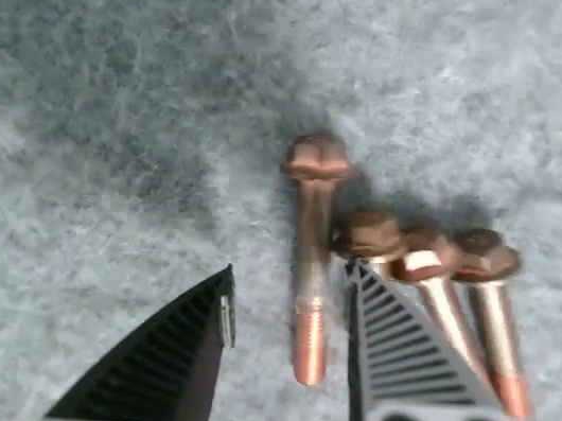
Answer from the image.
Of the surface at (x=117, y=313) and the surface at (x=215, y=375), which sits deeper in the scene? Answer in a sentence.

Between the surface at (x=117, y=313) and the surface at (x=215, y=375), the object deeper in the scene is the surface at (x=117, y=313).

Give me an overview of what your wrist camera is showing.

Several copper-toned fasteners are lying on a mottled grey surface. My two dark gripper fingers reach in from the bottom of the view, open around one of them. The picture is rather blurry.

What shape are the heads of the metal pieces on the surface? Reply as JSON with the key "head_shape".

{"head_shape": "hexagonal"}

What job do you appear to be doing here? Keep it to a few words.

Picking up a bolt

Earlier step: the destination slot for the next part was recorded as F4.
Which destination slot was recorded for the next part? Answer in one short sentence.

The recorded destination slot is F4.

